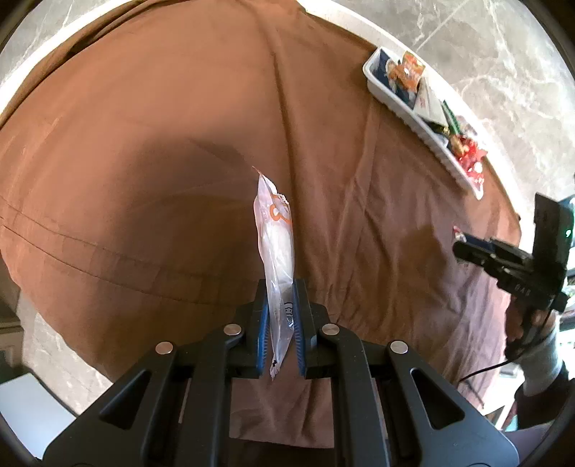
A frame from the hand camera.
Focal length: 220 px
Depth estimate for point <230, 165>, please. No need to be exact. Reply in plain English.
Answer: Depth: 156 mm.
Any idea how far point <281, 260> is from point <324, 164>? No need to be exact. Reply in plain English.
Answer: That's roughly 112 mm.
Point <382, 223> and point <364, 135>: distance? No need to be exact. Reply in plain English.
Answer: It's about 99 mm.
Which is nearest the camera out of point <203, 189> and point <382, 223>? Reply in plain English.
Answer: Point <203, 189>.
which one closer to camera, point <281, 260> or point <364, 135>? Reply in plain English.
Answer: The closer one is point <281, 260>.
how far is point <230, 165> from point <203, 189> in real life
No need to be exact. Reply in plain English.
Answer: About 28 mm apart.
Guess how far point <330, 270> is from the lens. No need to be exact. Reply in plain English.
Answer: Somewhere near 160 mm.
